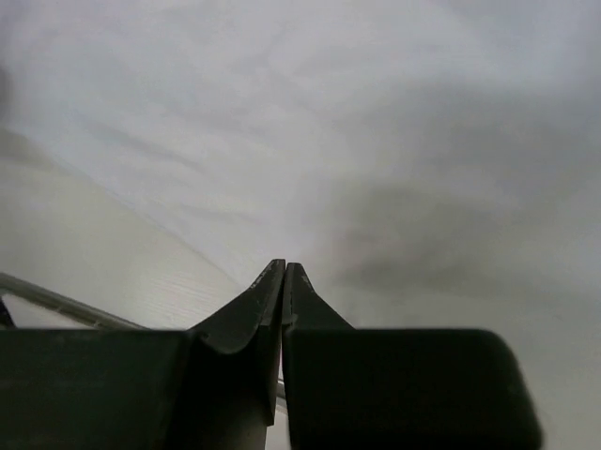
(1) Based on this photo, what's the distance between point (377, 120) and point (576, 176)?
1. 18.8 cm 2. 8.8 cm 3. 4.1 cm 4. 1.9 cm
Solution: 2
(2) In this picture, how far from the camera is point (160, 199)?
1. 14.4 cm 2. 25.7 cm
Solution: 2
(3) For this image, determine the depth of point (36, 261).
1. 22.4 cm 2. 13.5 cm 3. 37.1 cm
Solution: 3
(4) Point (208, 277) — depth?
1. 14.3 cm 2. 27.8 cm
Solution: 2
